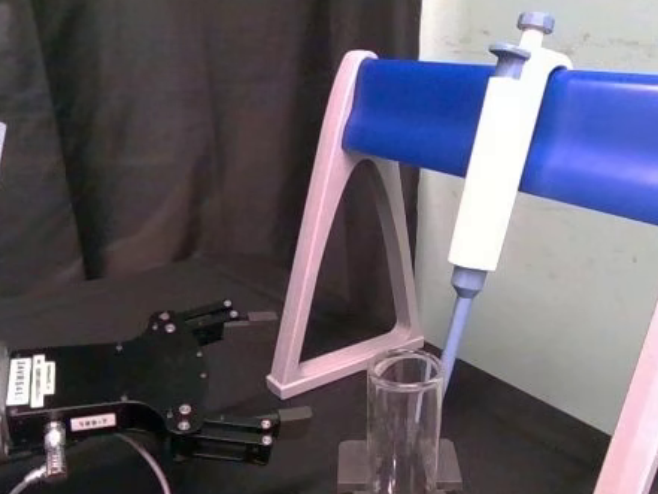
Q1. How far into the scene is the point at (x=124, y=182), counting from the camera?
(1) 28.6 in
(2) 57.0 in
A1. (1)

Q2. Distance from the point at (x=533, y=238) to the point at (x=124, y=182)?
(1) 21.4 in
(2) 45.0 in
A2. (1)

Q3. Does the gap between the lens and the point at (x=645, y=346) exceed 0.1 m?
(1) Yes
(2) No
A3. (1)

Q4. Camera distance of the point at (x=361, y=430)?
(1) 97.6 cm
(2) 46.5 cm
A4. (2)

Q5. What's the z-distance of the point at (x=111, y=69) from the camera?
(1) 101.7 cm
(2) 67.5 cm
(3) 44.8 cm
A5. (2)

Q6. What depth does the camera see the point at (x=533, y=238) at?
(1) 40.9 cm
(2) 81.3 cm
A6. (2)

